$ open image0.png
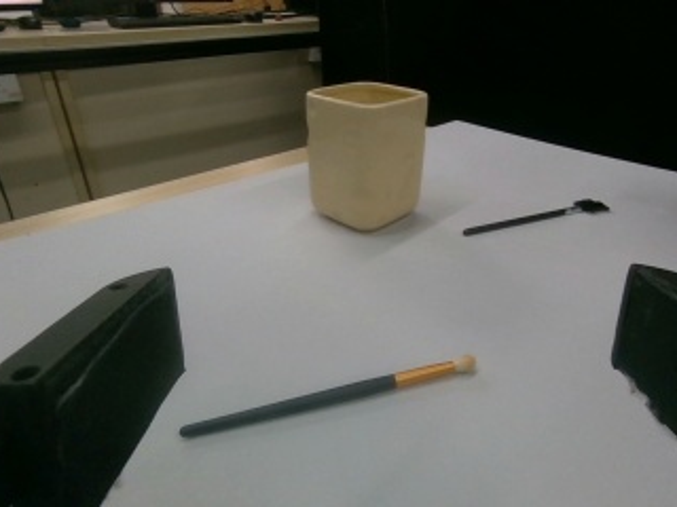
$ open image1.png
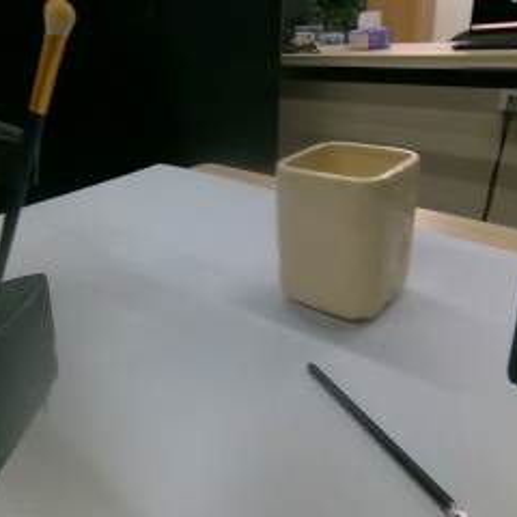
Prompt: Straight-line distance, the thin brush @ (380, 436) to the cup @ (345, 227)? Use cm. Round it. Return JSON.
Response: {"estimate_cm": 13}

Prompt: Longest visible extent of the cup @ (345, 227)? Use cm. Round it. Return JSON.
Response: {"estimate_cm": 14}

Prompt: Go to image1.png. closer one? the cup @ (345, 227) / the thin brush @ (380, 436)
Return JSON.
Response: {"estimate": "thin brush"}

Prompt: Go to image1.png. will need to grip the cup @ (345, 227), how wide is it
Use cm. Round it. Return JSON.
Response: {"estimate_cm": 9}

